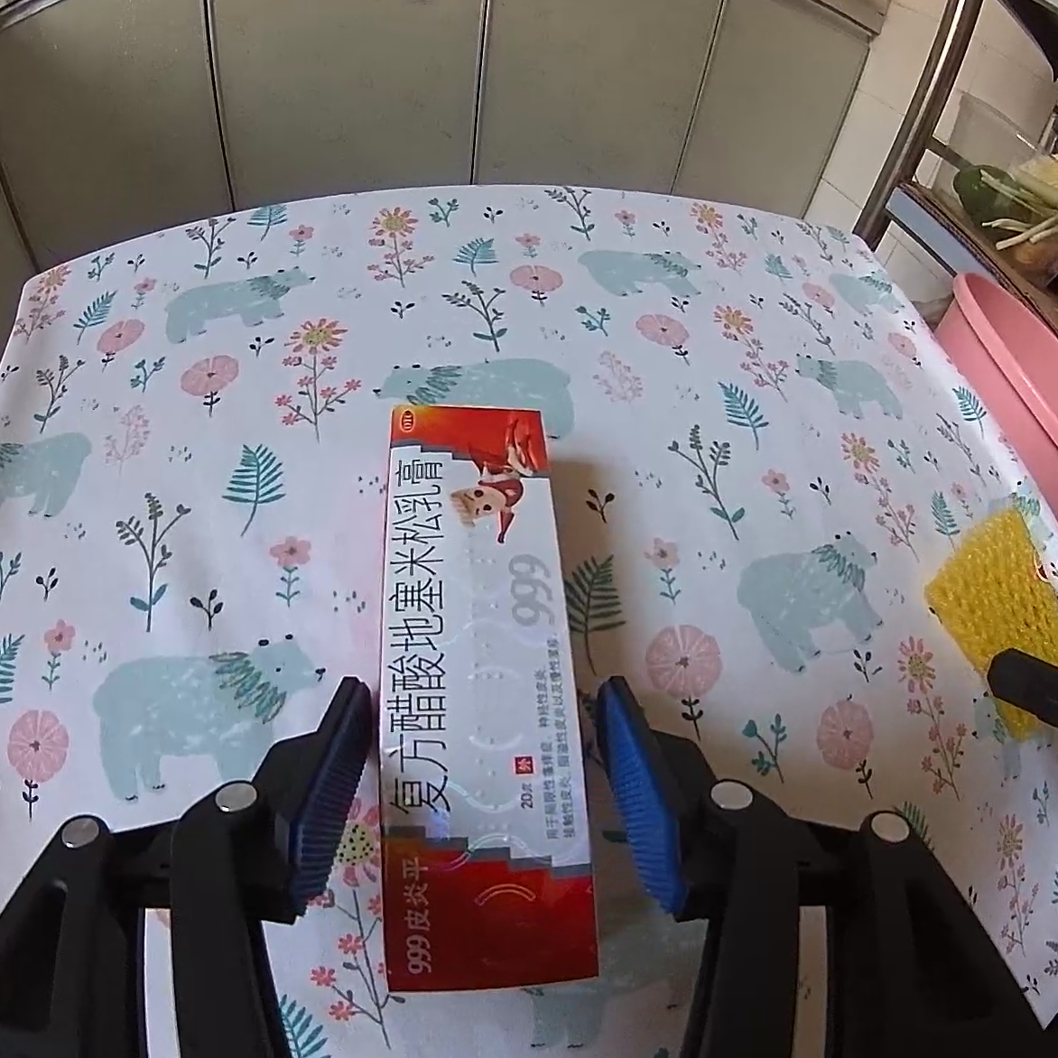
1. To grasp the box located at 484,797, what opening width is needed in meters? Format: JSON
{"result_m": 0.039}
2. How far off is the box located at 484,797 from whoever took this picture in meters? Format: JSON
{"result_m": 0.097}
